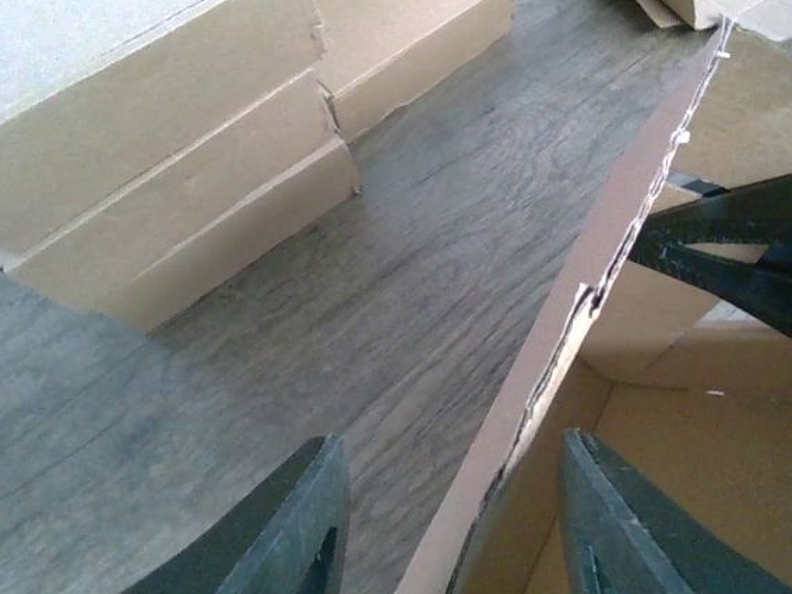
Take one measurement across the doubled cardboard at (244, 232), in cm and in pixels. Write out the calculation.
True span: about 17.8 cm
Edges: (118, 319), (351, 159)
Apparent span = sqrt((351 - 118)^2 + (319 - 159)^2) = 283 px
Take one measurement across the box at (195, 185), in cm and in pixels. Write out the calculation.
True span: about 17.9 cm
Edges: (41, 291), (323, 99)
Apparent span = sqrt((323 - 41)^2 + (291 - 99)^2) = 341 px
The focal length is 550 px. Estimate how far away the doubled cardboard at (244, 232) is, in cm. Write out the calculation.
Distance from the camera = focal length * true span / apparent span = 550 * 17.8 / 283 = 34.6 cm
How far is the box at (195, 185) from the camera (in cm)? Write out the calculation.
Distance from the camera = focal length * true span / apparent span = 550 * 17.9 / 341 = 28.9 cm
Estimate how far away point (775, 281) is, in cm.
18.0
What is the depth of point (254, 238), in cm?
37.0
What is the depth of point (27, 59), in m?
0.220
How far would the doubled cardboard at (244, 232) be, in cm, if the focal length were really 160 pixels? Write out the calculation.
Distance from the camera = focal length * true span / apparent span = 160 * 17.8 / 283 = 10.1 cm
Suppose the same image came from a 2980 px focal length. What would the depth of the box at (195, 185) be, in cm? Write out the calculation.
Distance from the camera = focal length * true span / apparent span = 2980 * 17.9 / 341 = 156.4 cm
